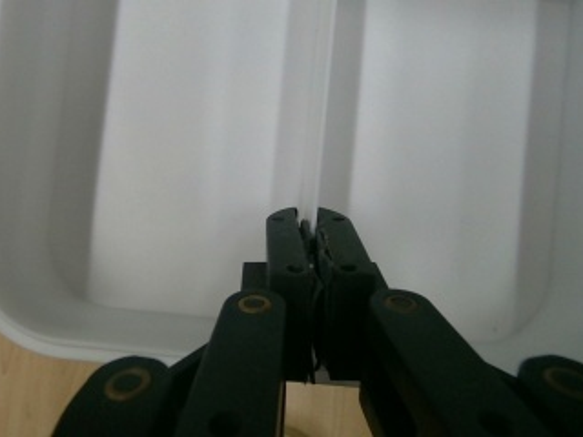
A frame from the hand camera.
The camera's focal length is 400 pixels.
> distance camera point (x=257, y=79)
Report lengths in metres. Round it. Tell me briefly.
The camera sees point (x=257, y=79) at a depth of 0.19 m.
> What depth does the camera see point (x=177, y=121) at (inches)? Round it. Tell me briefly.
Point (x=177, y=121) lies at roughly 7 in from the camera.
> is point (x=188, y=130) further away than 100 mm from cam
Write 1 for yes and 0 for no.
1
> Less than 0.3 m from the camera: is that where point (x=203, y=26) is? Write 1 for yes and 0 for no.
1
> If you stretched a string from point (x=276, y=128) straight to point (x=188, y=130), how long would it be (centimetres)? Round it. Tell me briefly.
Point (x=276, y=128) and point (x=188, y=130) sit about 4 cm from each other.
